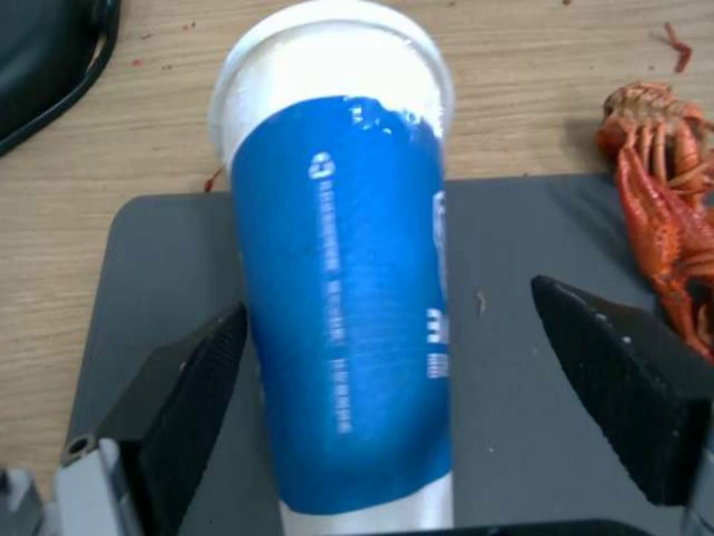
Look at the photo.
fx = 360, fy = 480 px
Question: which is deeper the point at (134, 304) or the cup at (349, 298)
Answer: The point at (134, 304).

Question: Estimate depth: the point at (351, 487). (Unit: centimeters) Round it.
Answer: 10 centimeters.

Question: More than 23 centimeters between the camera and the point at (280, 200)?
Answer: No.

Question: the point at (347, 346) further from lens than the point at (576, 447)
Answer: No.

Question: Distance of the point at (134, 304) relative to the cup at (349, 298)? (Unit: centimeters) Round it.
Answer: 13 centimeters.

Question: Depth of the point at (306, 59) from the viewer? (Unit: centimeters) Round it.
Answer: 11 centimeters.

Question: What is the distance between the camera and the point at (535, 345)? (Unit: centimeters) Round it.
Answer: 17 centimeters.

